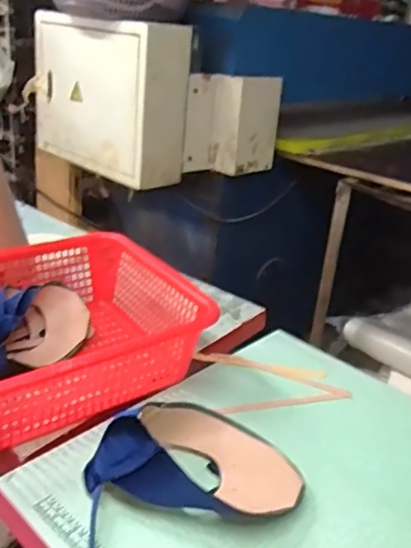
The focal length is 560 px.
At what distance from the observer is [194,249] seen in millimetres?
1588

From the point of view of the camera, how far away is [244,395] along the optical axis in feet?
2.563

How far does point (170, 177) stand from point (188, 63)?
0.281 meters

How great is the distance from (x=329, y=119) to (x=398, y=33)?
1.360 ft

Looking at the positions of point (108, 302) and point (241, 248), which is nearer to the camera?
point (108, 302)

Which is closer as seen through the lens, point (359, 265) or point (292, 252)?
point (292, 252)

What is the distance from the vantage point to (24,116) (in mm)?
2366

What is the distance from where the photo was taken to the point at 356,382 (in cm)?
80.3

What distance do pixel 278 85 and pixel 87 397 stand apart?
3.369 feet

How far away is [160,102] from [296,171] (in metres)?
0.490

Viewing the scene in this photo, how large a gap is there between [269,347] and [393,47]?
151.5 centimetres

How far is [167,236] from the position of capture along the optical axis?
5.506ft

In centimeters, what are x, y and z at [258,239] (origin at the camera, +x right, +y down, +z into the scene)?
(15.6, -10.1, 165.5)

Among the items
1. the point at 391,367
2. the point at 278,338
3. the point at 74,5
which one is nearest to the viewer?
the point at 278,338

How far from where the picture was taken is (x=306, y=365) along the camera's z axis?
2.733ft

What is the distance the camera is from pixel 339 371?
2.717ft

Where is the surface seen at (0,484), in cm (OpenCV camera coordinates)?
(-21.2, 21.8, 59.6)

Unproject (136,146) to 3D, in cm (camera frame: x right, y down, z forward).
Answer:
(-16.1, -29.5, 129.1)

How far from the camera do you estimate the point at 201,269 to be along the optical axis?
1.594 meters

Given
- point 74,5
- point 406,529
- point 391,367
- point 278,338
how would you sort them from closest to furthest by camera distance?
point 406,529, point 278,338, point 74,5, point 391,367

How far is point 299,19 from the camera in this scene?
1534mm

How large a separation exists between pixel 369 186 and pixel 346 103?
71.9 cm

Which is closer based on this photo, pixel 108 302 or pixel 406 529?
pixel 406 529
